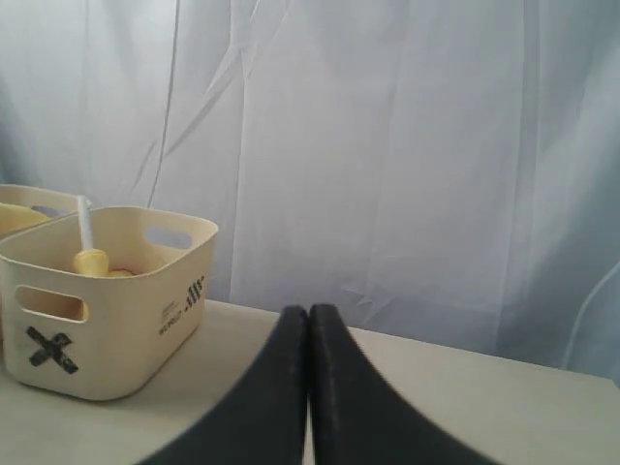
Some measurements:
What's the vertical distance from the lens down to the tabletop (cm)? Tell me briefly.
The camera is at 32.6 centimetres.
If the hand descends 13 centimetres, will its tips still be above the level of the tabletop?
Yes
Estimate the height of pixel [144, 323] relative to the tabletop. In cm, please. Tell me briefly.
Its height is 8.7 centimetres.
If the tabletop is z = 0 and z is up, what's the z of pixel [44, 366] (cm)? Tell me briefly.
It's 3.4 centimetres up.
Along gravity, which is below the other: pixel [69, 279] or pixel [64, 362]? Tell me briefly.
It's pixel [64, 362].
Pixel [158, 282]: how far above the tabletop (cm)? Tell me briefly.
It's 13.0 centimetres up.
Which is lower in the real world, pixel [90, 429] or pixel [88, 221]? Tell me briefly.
It's pixel [90, 429].
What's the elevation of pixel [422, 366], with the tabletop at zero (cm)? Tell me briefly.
Its height is 0.0 centimetres.
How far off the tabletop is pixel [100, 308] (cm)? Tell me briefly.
Its height is 11.1 centimetres.
